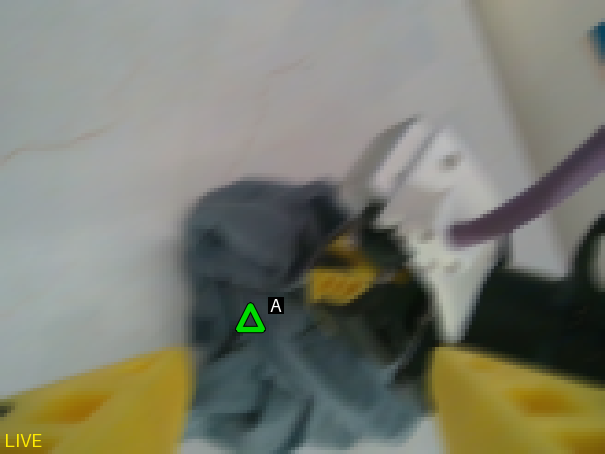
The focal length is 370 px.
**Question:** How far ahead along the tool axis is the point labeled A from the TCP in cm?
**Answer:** 12.9 cm

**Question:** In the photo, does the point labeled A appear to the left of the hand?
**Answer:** yes

